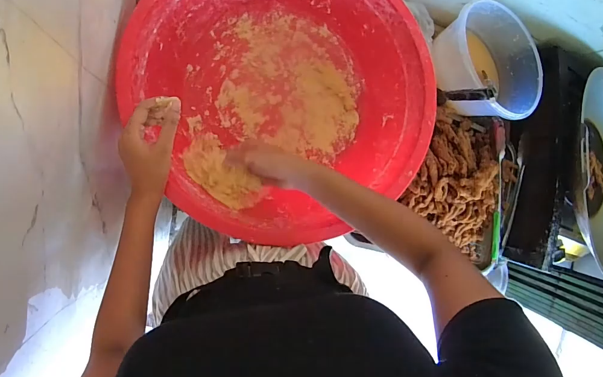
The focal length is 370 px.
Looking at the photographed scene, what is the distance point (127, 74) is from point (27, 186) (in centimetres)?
22.7

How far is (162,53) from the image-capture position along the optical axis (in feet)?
1.685

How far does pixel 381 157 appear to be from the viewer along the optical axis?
0.573 meters

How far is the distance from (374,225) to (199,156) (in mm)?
268

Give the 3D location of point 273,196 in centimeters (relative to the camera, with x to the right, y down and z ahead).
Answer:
(-4.4, 1.3, 59.1)

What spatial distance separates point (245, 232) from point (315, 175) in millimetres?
115

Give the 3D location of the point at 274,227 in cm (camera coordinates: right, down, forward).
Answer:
(-3.6, 5.2, 49.0)

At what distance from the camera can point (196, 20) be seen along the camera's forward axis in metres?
0.545

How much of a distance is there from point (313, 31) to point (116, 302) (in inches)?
21.15

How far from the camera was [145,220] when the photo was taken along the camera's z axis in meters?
0.406

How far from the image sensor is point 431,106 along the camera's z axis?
51.0 centimetres

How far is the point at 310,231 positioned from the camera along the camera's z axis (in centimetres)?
49.7

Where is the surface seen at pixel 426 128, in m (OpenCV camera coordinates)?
(0.184, -0.086, 0.510)

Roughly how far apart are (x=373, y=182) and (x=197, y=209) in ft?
0.848

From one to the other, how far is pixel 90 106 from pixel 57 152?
0.095m

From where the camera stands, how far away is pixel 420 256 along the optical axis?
406 millimetres

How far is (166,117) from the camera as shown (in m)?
0.399

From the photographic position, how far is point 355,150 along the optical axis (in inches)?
24.92
